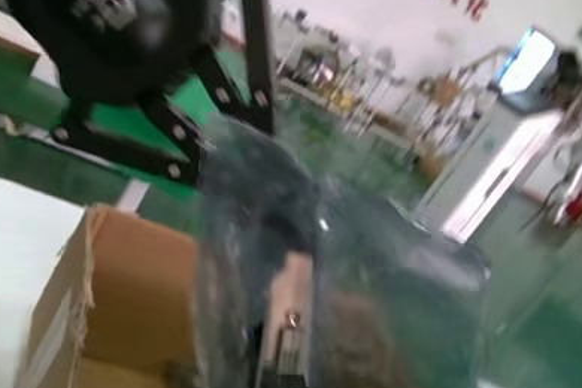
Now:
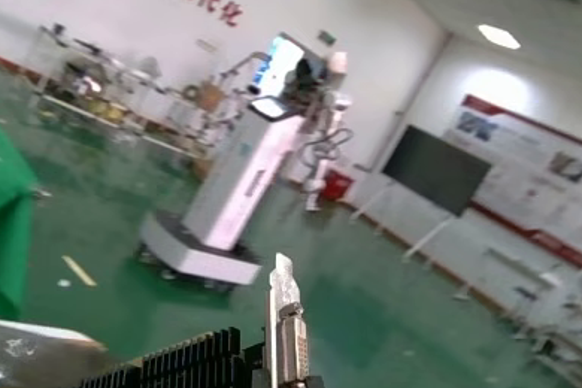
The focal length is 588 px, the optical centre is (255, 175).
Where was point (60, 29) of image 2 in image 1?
[302, 15]
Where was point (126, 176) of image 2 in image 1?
[349, 165]
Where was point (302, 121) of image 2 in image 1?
[560, 119]
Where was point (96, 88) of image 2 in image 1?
[329, 76]
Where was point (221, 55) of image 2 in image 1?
[461, 50]
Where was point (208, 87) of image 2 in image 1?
[444, 81]
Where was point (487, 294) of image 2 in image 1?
out of view
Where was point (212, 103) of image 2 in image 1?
[448, 98]
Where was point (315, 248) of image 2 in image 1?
[545, 267]
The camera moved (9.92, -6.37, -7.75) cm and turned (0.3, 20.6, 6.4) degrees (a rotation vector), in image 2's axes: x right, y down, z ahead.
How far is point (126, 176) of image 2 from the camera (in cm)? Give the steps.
In image 1: (349, 165)
Lens distortion: small
Corrected for the turn = (349, 165) rotated by (-0.3, -20.6, -6.4) degrees = (134, 170)
Parallax in x = 134 − 126 = 8 px, too small to triangulate
Estimated depth ≈ 481.0 cm
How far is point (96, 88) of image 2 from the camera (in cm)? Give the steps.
In image 1: (329, 76)
Lens distortion: small
Corrected for the turn = (329, 76) rotated by (-0.3, -20.6, -6.4) degrees = (103, 81)
Parallax in x = 103 − 96 = 7 px, too small to triangulate
Estimated depth ≈ 582.4 cm
